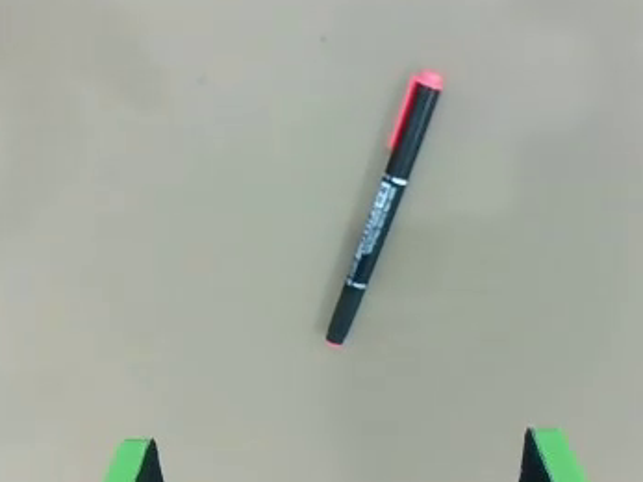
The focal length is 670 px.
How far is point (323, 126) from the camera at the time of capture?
0.297m

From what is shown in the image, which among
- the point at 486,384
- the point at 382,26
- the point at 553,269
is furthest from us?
the point at 486,384

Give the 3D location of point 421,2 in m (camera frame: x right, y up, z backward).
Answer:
(0.043, 0.102, -0.275)

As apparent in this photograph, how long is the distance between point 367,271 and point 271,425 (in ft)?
0.344

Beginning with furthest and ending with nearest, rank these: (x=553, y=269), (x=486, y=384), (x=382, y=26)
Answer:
(x=486, y=384) → (x=553, y=269) → (x=382, y=26)

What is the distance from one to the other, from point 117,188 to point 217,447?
0.150 meters

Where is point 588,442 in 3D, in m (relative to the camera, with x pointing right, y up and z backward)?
(0.141, -0.106, -0.326)

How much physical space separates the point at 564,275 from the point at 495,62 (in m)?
0.104

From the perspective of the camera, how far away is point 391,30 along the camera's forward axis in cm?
28.0

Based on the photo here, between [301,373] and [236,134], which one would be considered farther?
[301,373]

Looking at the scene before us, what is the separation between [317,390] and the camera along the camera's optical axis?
337 millimetres

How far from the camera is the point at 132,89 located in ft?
0.993

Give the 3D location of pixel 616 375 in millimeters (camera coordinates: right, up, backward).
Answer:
(149, -67, -314)

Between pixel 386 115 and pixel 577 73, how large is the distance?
0.286 ft

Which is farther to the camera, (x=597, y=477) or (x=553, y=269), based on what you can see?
(x=597, y=477)

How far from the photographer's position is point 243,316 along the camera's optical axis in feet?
1.081

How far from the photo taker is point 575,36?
10.63 inches

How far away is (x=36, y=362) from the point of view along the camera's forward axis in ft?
1.168

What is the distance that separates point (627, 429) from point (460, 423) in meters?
0.091

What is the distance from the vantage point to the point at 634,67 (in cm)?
27.0

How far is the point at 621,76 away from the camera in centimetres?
27.2

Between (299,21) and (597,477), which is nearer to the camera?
(299,21)

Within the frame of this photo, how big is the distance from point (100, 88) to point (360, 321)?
0.550 feet
